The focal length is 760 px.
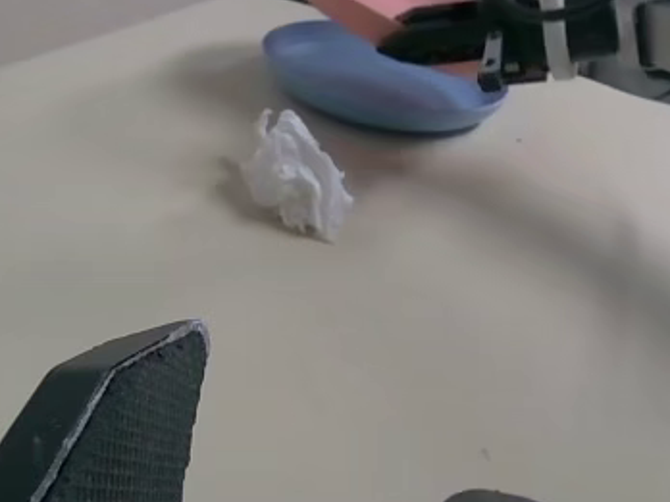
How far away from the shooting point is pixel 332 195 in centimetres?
39.0

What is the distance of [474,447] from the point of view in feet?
0.914

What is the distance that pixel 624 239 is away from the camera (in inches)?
17.28

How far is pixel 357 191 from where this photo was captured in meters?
0.447

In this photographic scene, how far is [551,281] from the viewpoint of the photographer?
38.7cm

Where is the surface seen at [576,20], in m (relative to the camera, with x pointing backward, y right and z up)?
(-0.385, 0.125, 0.119)

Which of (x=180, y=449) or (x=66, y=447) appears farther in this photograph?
(x=180, y=449)

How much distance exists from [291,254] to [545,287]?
13.0cm

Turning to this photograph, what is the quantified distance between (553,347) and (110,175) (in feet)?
0.824

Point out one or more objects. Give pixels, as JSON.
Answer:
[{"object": "light blue plate", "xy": [362, 83]}]

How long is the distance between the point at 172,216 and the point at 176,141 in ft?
0.298

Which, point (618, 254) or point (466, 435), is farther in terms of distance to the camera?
point (618, 254)

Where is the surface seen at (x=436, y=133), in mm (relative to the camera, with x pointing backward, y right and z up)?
(-538, 73, 83)

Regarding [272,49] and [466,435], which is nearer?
[466,435]

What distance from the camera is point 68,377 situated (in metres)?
0.077

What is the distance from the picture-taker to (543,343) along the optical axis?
1.121 ft

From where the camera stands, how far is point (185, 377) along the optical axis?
0.096 metres

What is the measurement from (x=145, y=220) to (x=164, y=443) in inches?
12.36
